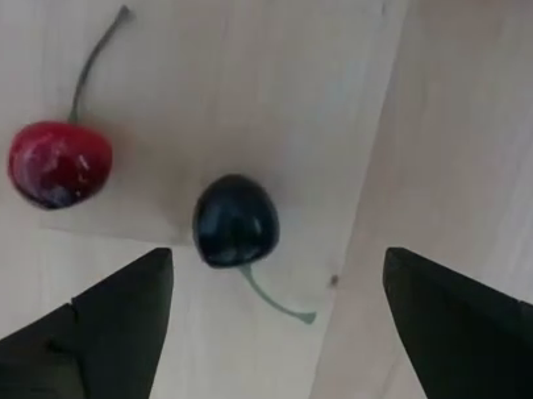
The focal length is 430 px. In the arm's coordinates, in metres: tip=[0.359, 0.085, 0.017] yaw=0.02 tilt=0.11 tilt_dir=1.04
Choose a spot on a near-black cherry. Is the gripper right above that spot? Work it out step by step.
Near-black cherry: pixel (234, 220)
Going straight down, the gripper lands at: (279, 257)
Gap right in the image ≈ -0.012 m
Gap up in the image ≈ 0.012 m
Image right, in the arm's axes = (cos(yaw), sin(yaw)) = (cos(0.02), sin(0.02)) = (1.000, 0.020)
Image up, in the arm's axes = (-sin(yaw), cos(yaw)) = (-0.020, 1.000)
Move = gap right * image right + gap up * image up = -0.012 * (1.000, 0.020) + 0.012 * (-0.020, 1.000) = (-0.012, 0.012) m
New position = tip + move = (0.359, 0.085) + (-0.012, 0.012) = (0.347, 0.097) m
Length of the move = sqrt((-0.012)^2 + 0.012^2) = 0.017 m
Lined up (within 0.02 m)? 0.017 < 0.02, so yes
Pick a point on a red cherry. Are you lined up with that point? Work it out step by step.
Red cherry: pixel (59, 163)
Going straight down, the gripper lands at: (279, 257)
Gap right in the image ≈ -0.055 m
Gap up in the image ≈ 0.027 m
Image right, in the arm's axes = (cos(yaw), sin(yaw)) = (cos(0.02), sin(0.02)) = (1.000, 0.020)
Image up, in the arm's axes = (-sin(yaw), cos(yaw)) = (-0.020, 1.000)
Move = gap right * image right + gap up * image up = -0.055 * (1.000, 0.020) + 0.027 * (-0.020, 1.000) = (-0.056, 0.026) m
New position = tip + move = (0.359, 0.085) + (-0.056, 0.026) = (0.303, 0.111) m
Length of the move = sqrt((-0.056)^2 + 0.026^2) = 0.062 m
Lined up (within 0.02 m)? 0.062 >= 0.02, so no
